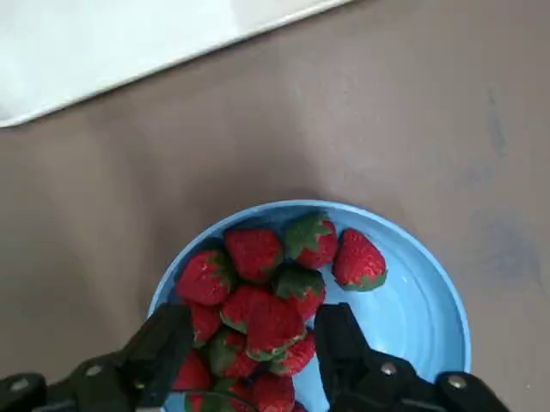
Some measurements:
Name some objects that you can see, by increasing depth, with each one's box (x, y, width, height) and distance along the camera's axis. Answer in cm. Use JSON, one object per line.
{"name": "red strawberry", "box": [247, 296, 59, 65], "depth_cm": 17.5}
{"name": "red strawberry", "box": [284, 213, 54, 56], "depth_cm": 18.1}
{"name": "red strawberry", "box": [333, 229, 55, 62], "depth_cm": 18.5}
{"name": "red strawberry", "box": [275, 265, 51, 56], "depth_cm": 18.7}
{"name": "red strawberry", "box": [224, 228, 59, 55], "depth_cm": 18.8}
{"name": "red strawberry", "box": [175, 250, 61, 56], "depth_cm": 19.0}
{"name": "red strawberry", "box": [220, 284, 50, 49], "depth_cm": 19.3}
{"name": "red strawberry", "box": [270, 332, 45, 44], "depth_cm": 19.5}
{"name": "red strawberry", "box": [186, 301, 35, 47], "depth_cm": 19.7}
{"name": "red strawberry", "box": [208, 328, 50, 50], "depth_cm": 19.7}
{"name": "red strawberry", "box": [173, 350, 38, 41], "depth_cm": 19.9}
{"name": "white tray", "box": [0, 0, 351, 127], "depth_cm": 20.1}
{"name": "red strawberry", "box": [252, 373, 43, 39], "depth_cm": 20.3}
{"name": "blue plate", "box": [149, 200, 322, 212], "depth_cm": 21.2}

